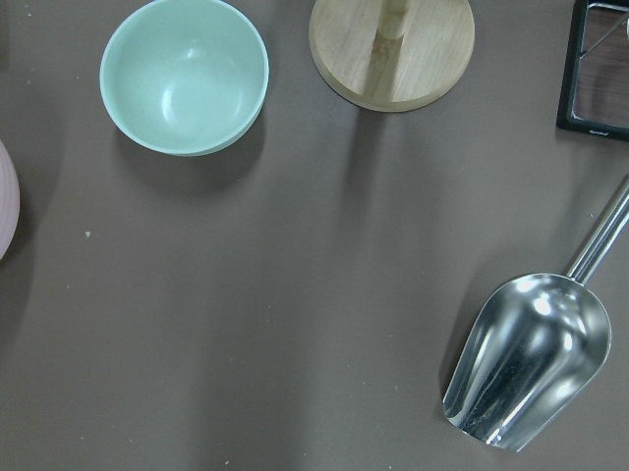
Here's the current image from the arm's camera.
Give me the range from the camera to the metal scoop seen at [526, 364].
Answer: Estimated at 0.354 metres.
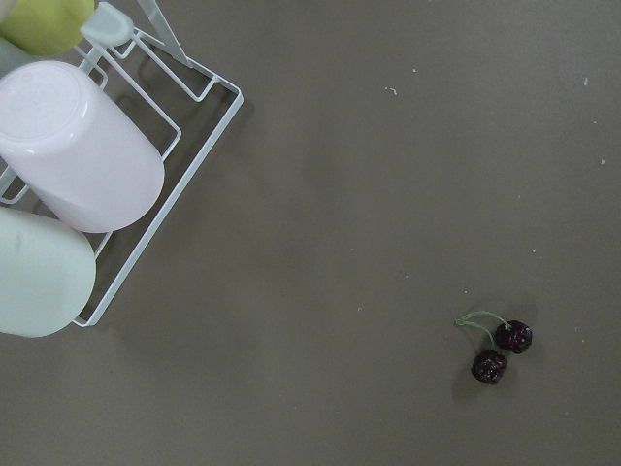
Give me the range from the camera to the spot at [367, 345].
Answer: Estimated at 0.358 metres.
